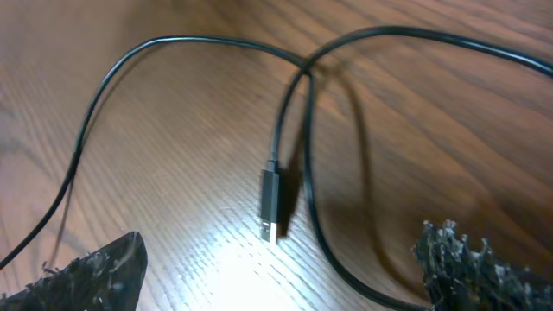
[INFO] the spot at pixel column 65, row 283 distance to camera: 6.2 centimetres
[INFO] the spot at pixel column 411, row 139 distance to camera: 14.5 centimetres
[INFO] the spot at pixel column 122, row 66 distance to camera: 24.1 centimetres
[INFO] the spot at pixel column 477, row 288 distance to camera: 6.9 centimetres
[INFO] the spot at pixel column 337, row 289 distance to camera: 14.4 centimetres
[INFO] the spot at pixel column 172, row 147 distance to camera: 20.3 centimetres
